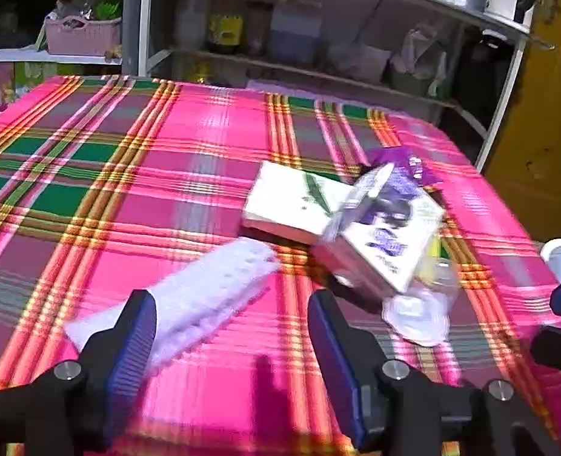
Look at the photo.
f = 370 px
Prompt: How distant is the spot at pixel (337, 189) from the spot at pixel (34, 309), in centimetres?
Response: 20.8 cm.

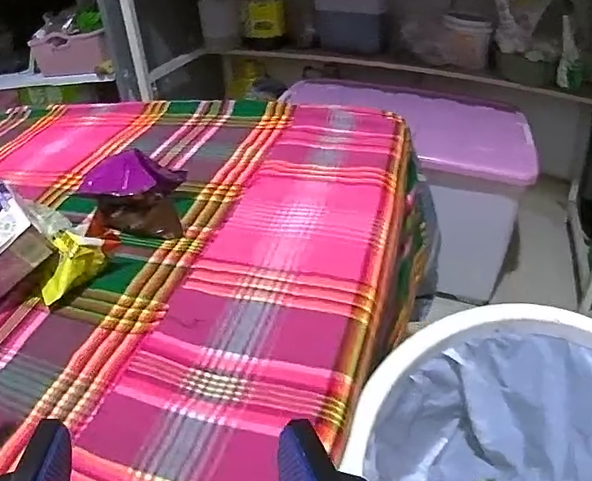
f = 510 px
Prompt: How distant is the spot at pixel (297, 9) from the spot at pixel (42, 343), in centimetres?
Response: 111.3 cm.

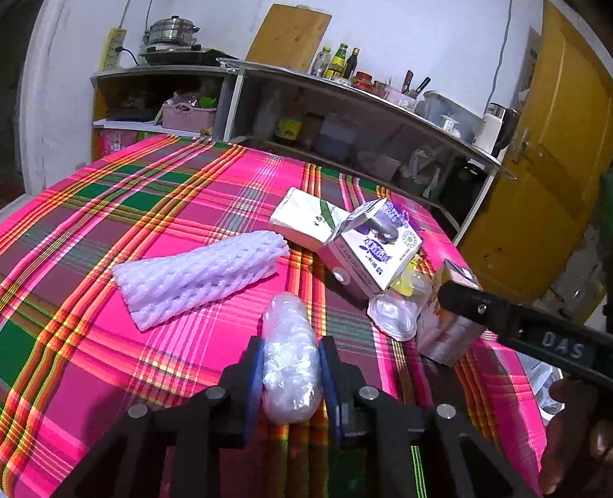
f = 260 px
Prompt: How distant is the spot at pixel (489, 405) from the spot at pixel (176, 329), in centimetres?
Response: 23.5 cm.

